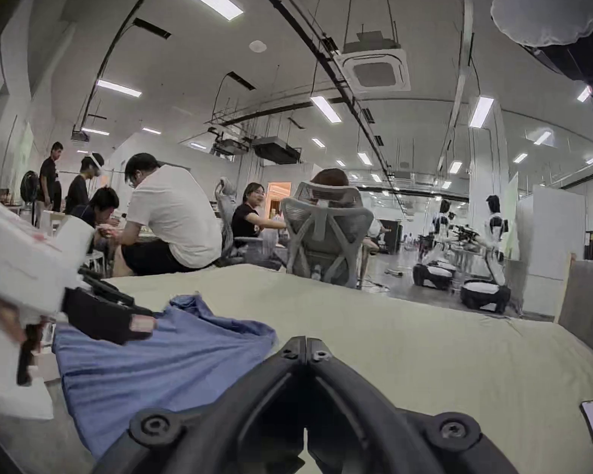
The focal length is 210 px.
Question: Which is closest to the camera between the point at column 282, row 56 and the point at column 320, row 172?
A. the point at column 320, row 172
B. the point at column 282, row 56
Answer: A. the point at column 320, row 172

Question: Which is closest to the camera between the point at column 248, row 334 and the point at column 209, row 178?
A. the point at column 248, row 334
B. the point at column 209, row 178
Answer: A. the point at column 248, row 334

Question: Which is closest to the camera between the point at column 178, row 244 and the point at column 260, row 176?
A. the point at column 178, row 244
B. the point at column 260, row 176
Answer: A. the point at column 178, row 244

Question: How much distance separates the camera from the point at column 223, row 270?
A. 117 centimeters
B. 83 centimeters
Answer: A. 117 centimeters

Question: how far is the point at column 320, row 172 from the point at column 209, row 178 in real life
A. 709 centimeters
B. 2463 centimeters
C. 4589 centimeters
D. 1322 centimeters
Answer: A. 709 centimeters

